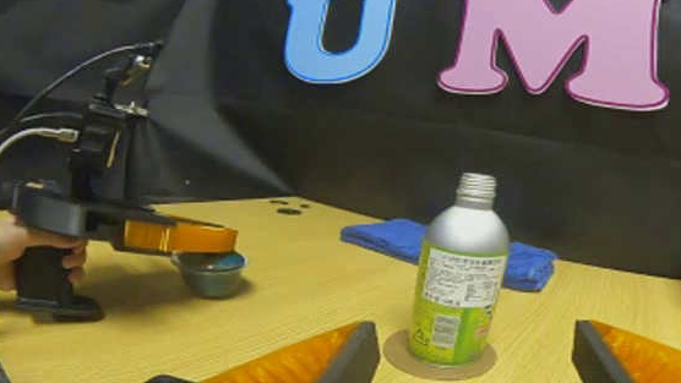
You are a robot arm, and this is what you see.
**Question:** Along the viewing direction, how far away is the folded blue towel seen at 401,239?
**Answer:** Looks like 59.4 centimetres.

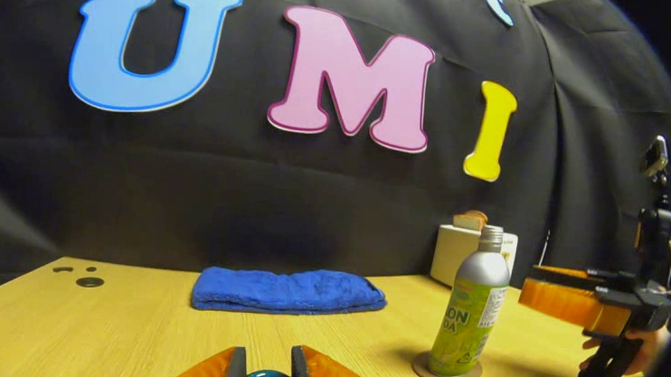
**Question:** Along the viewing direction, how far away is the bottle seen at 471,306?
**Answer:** Looks like 24.6 centimetres.

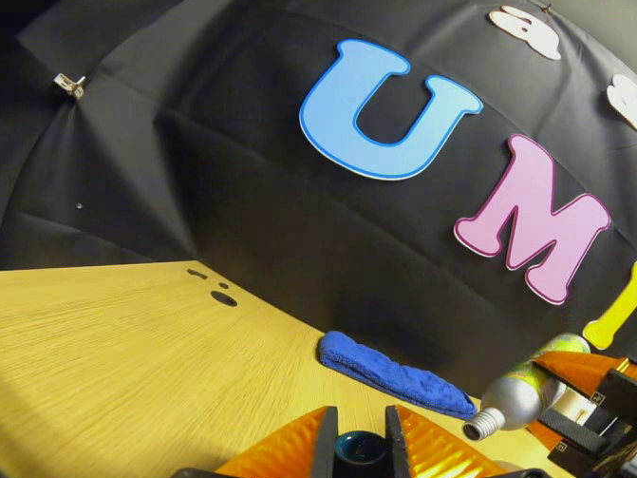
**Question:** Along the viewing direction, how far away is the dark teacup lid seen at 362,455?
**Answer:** Looks like 9.4 centimetres.

